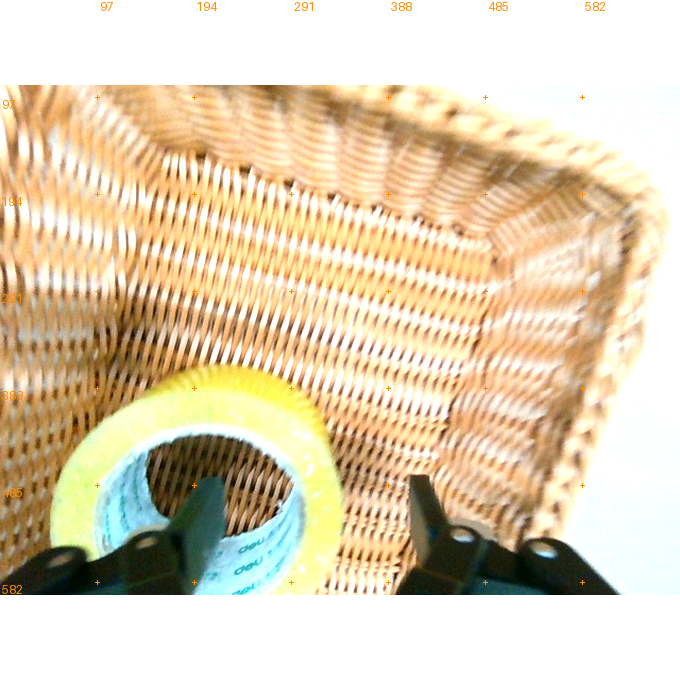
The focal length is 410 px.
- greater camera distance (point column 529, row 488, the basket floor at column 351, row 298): the basket floor at column 351, row 298
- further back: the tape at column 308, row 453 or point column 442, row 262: point column 442, row 262
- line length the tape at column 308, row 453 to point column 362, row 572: 0.101 meters
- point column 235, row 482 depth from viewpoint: 0.208 meters
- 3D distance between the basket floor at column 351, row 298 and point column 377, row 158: 0.061 meters
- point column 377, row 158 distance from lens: 0.165 meters
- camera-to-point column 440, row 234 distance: 0.193 meters
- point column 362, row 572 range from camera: 0.214 meters
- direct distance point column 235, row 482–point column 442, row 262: 0.150 meters
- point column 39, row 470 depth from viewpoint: 0.177 meters
